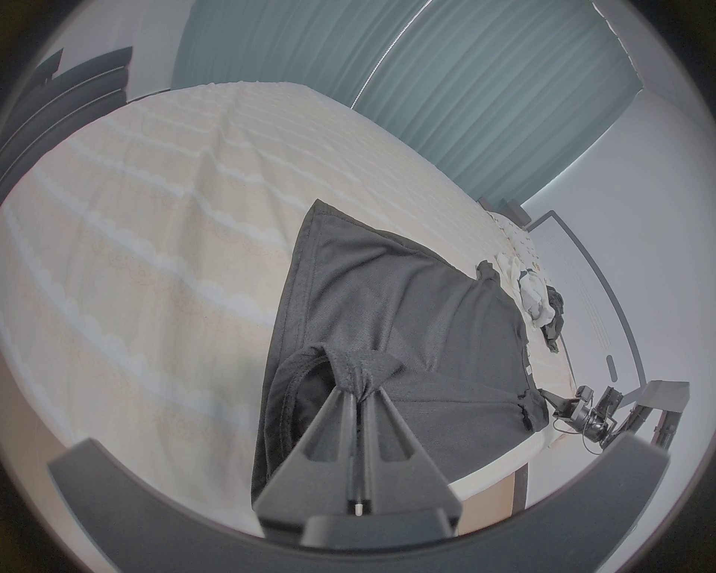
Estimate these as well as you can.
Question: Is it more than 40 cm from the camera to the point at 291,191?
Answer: No

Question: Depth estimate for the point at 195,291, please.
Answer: 12.1 cm

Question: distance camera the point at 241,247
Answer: 16.2 cm

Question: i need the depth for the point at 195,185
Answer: 15.6 cm

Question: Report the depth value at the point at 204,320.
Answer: 11.7 cm

